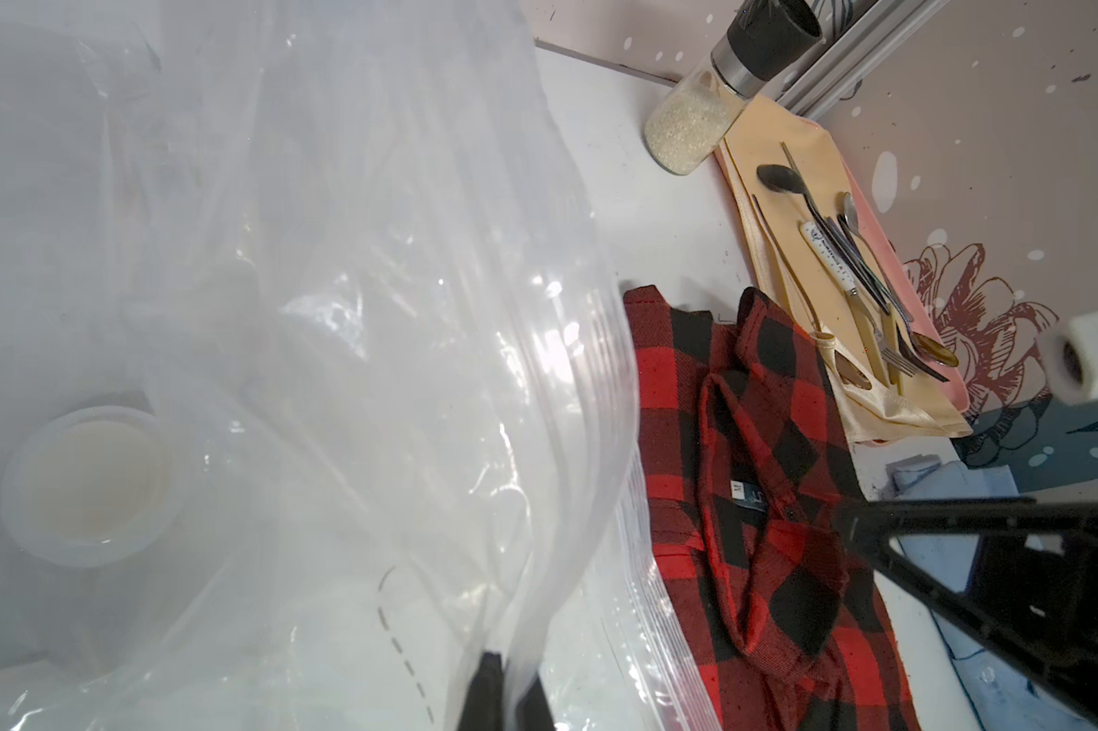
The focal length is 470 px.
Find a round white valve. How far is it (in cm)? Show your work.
Pixel: (88, 483)
Edge pixels: (55, 419), (126, 558)
Span in the image = √((126 - 55)² + (558 - 419)²) = 156 px
Actual span ≈ 5.7 cm
Distance from the camera = focal length · actual span / span in the image = 470 · 5.7 / 156 = 17.2 cm
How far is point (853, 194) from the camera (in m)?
0.590
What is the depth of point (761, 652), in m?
0.256
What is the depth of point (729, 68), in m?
0.365
